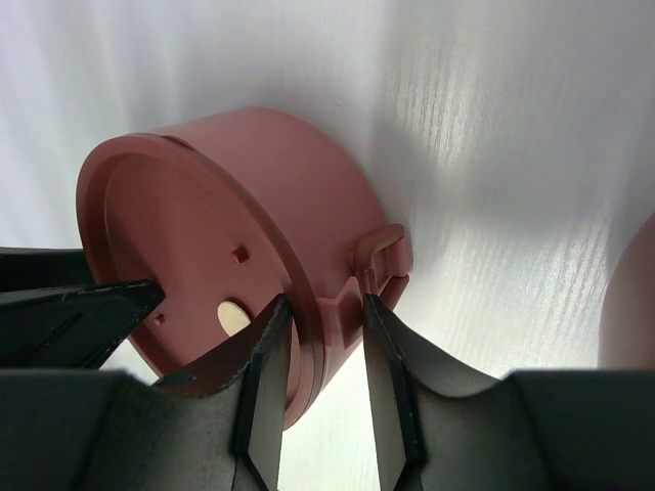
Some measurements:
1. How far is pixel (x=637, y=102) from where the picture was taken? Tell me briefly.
About 11.9 centimetres.
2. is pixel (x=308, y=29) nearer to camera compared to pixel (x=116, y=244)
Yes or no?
Yes
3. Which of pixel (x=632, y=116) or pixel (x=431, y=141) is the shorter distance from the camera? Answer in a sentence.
Pixel (x=632, y=116) is closer.
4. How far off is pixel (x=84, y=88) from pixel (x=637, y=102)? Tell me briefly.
About 29.9 centimetres apart.
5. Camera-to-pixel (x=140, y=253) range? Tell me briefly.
Roughly 19.3 centimetres from the viewpoint.
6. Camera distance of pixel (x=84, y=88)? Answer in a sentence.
Its depth is about 26.2 centimetres.
